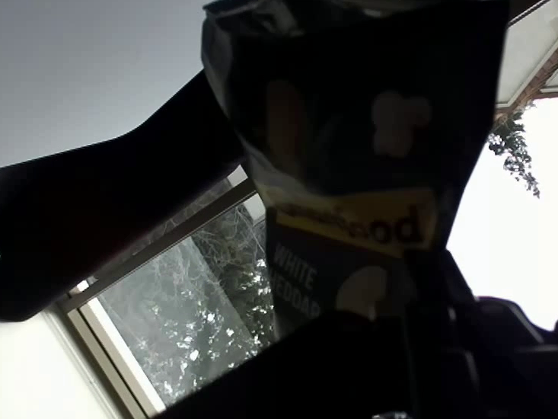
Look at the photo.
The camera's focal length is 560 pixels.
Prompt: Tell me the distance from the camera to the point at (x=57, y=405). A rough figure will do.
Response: around 2.2 m

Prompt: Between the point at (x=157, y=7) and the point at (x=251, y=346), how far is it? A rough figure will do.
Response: around 2.0 m

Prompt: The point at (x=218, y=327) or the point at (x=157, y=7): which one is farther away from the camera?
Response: the point at (x=218, y=327)

